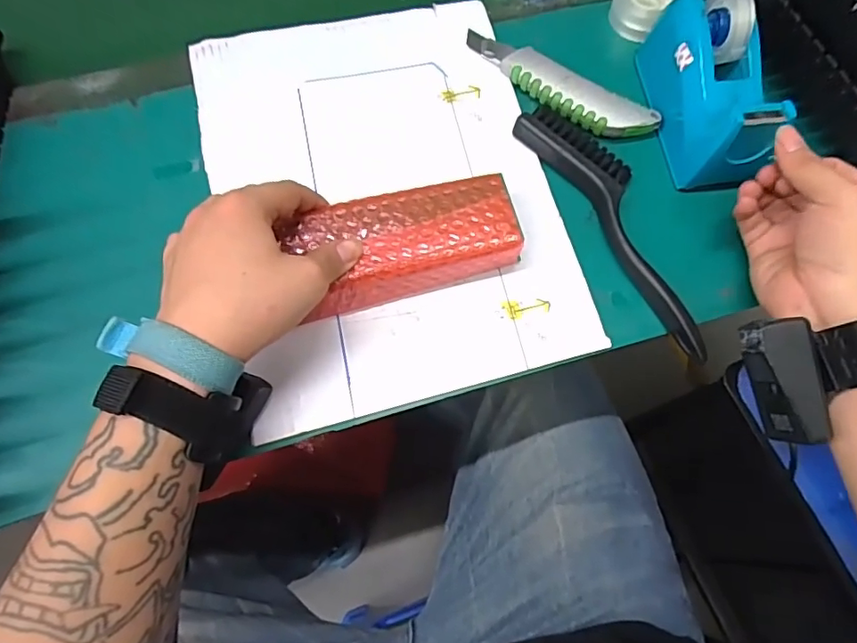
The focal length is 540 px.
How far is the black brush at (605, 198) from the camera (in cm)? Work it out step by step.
Edges: (518, 117), (707, 358)
Actual size across the view ≈ 22.1 cm
Apparent size = √((707 − 518)² + (358 − 117)²) = 306 px
Depth = focal length × actual size / apparent size = 540 × 22.1 / 306 = 39.0 cm
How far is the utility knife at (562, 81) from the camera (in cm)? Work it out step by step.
Edges: (466, 38), (652, 131)
Actual size across the view ≈ 16.6 cm
Apparent size = √((652 − 466)² + (131 − 38)²) = 208 px
Depth = focal length × actual size / apparent size = 540 × 16.6 / 208 = 43.1 cm
